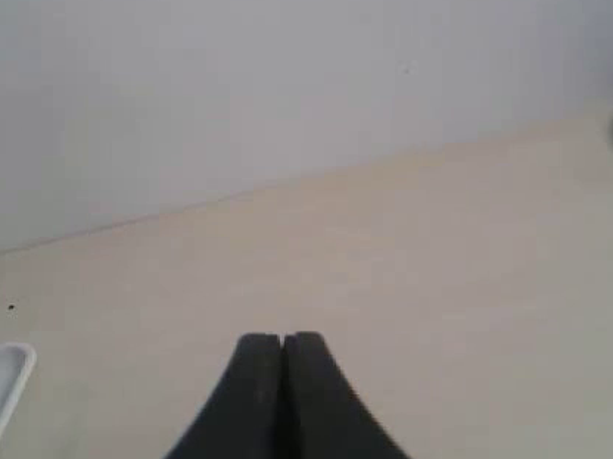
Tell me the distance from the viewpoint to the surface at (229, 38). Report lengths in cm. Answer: 60.2
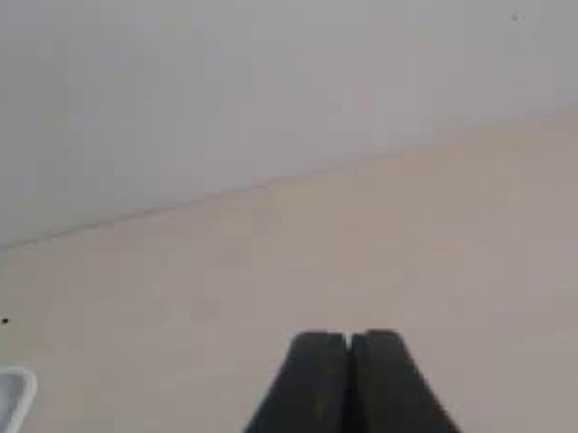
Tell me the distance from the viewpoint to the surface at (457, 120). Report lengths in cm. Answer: 66.2
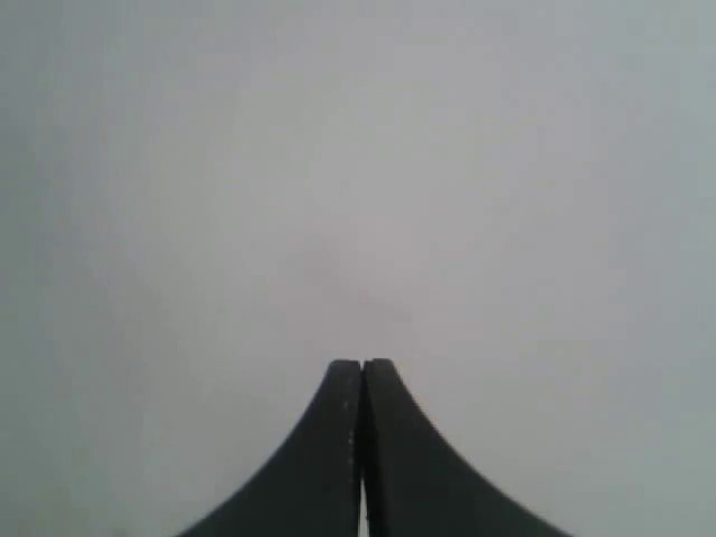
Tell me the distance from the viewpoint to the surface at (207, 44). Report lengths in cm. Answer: 39.8
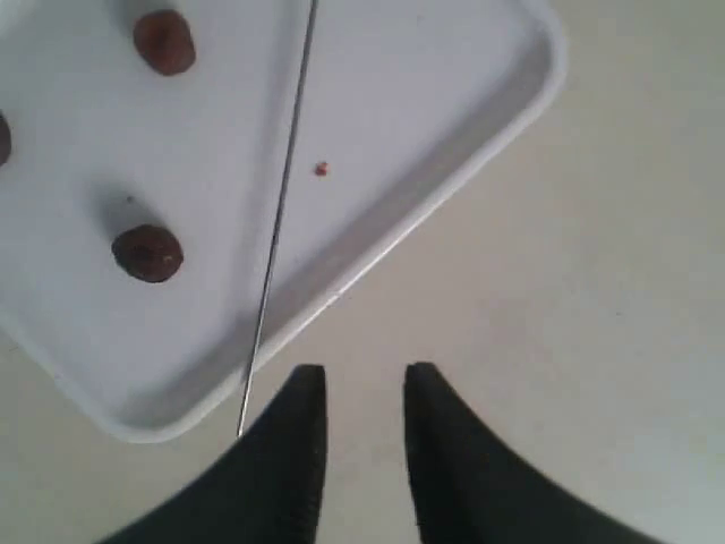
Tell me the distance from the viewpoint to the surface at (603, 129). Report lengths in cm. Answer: 23.2
